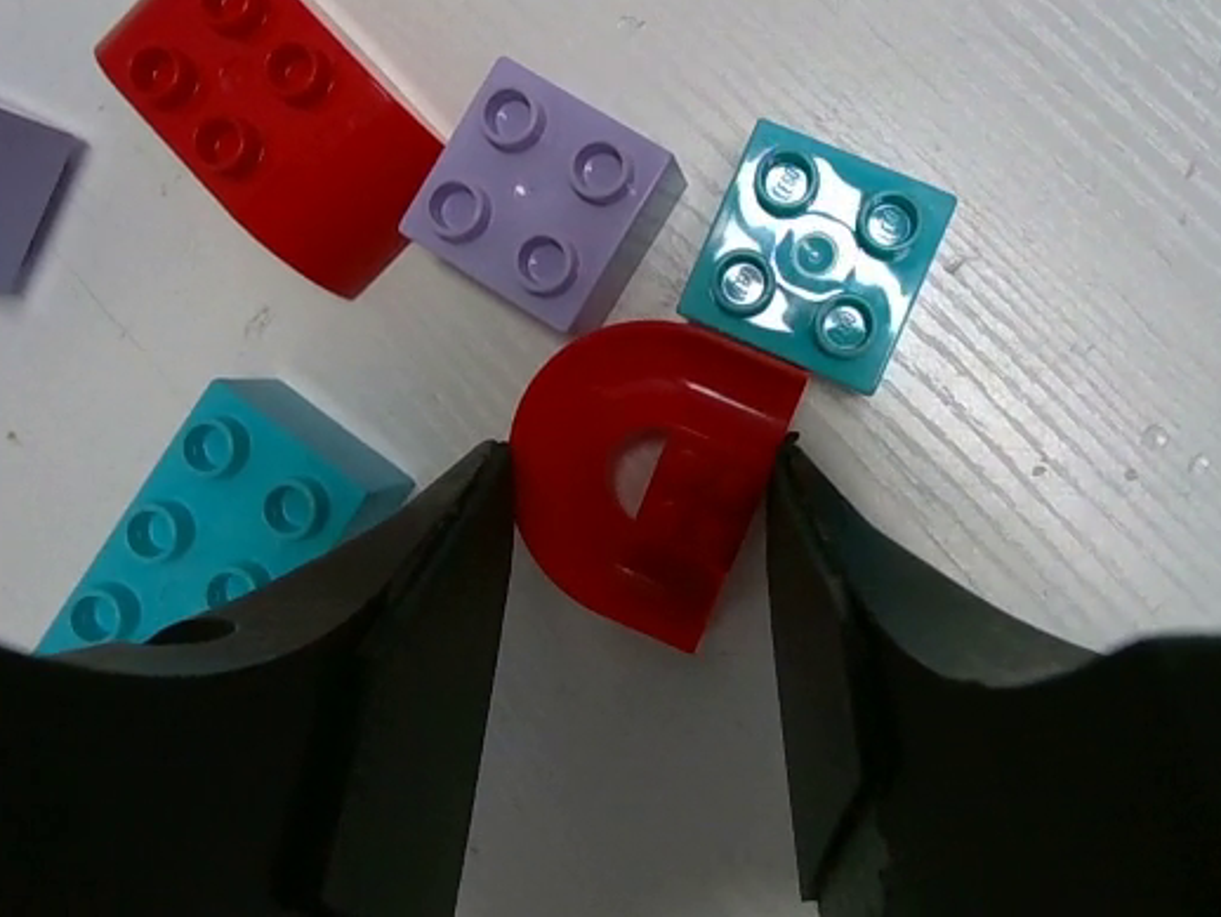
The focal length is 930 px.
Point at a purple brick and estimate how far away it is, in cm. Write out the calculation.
Position in the image: (548, 199)
Edges: (492, 289), (597, 112)
Size in pixels = √((597 − 492)² + (289 − 112)²) = 206 px
True size ≈ 3.0 cm
Distance from the camera = focal length × true size / size in pixels = 930 × 3.0 / 206 = 13.5 cm
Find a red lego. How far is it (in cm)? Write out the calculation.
Position in the image: (227, 62)
Edges: (206, 185), (347, 49)
Size in pixels = √((347 − 206)² + (185 − 49)²) = 196 px
True size ≈ 3.1 cm
Distance from the camera = focal length × true size / size in pixels = 930 × 3.1 / 196 = 14.7 cm
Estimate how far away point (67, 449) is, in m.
0.17
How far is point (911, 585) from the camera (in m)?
0.09
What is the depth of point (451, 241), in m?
0.14
